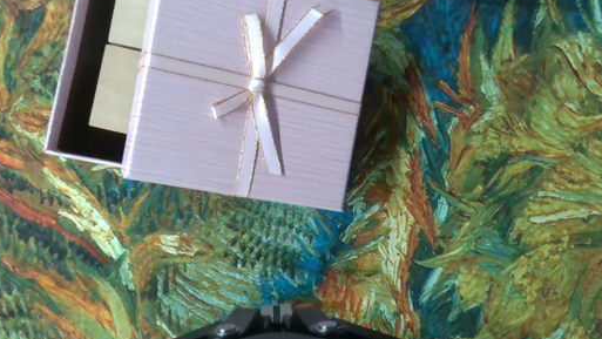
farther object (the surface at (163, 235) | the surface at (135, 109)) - The surface at (163, 235)
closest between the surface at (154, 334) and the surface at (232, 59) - The surface at (232, 59)
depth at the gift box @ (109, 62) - 364 mm
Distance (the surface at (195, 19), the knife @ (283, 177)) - Not in this picture
